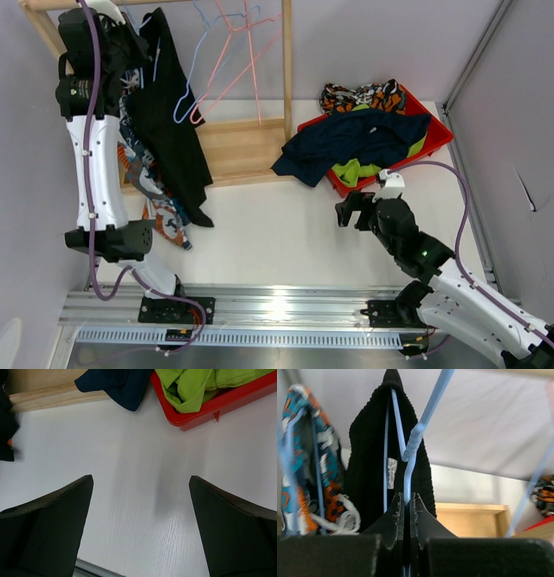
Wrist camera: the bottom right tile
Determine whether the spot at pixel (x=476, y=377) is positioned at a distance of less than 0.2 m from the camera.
no

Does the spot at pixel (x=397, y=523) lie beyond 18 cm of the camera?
no

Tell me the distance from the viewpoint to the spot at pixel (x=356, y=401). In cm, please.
Looks like 49.9 cm.

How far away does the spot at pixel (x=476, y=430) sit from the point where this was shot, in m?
Maybe 0.554 m.

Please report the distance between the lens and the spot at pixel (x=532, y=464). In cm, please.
About 66.6 cm.

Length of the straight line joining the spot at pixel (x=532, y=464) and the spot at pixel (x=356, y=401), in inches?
roughly 21.3 in

